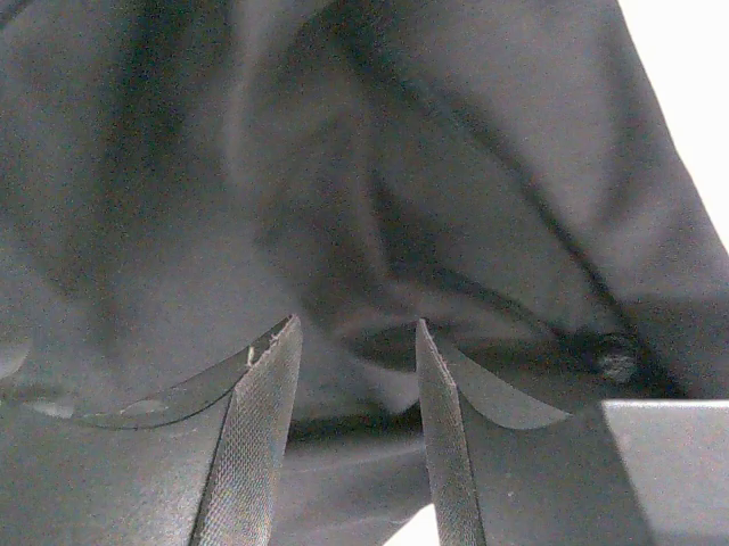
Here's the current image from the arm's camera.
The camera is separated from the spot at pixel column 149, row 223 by 0.162 m.
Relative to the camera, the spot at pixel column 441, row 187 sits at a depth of 0.178 m.
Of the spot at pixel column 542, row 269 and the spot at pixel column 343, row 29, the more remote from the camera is the spot at pixel column 542, row 269.
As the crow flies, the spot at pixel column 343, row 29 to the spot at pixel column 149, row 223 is 0.096 m.
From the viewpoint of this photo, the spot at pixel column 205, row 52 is 0.141 m away.
